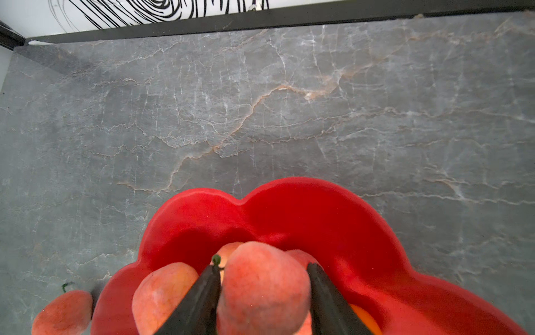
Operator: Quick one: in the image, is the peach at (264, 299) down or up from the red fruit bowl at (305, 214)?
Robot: down
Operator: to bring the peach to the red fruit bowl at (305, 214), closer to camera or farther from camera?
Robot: farther
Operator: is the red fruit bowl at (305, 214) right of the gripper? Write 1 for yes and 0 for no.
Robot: 1
